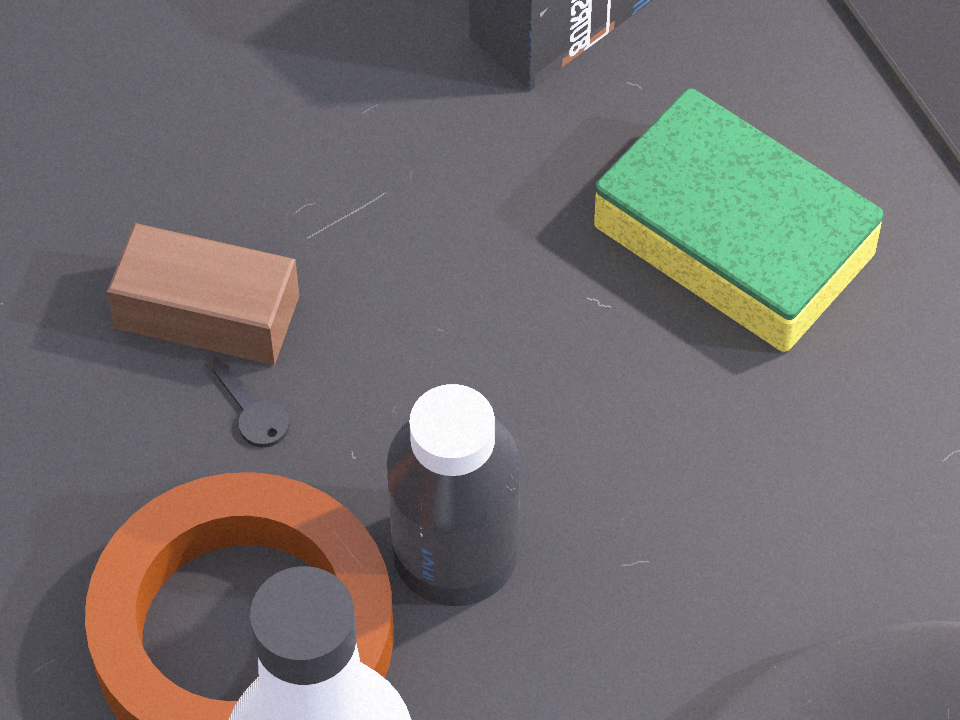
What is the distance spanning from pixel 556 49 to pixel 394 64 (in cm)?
7.0

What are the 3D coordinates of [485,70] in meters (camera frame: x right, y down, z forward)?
(0.002, -0.122, 1.214)

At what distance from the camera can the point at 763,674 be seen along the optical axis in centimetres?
105.2

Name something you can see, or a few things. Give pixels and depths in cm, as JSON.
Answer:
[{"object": "bottle", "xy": [454, 498], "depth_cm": 102.1}, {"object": "key", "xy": [254, 411], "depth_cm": 112.5}]

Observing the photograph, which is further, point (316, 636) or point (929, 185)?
point (929, 185)

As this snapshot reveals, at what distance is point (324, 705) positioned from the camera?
2.784 feet

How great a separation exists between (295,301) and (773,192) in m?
0.196

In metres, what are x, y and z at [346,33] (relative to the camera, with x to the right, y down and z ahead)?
(-0.057, -0.139, 1.224)

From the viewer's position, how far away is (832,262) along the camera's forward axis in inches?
44.36

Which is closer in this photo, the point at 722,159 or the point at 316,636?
the point at 316,636

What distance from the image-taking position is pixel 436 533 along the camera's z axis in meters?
1.035

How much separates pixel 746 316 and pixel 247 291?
7.77 inches

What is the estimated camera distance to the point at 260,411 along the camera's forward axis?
1.125m

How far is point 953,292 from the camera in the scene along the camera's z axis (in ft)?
3.792

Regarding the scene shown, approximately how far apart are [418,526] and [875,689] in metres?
0.179

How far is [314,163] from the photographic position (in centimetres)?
119.0

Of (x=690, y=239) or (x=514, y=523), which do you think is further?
(x=690, y=239)

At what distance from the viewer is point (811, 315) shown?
113.7 centimetres
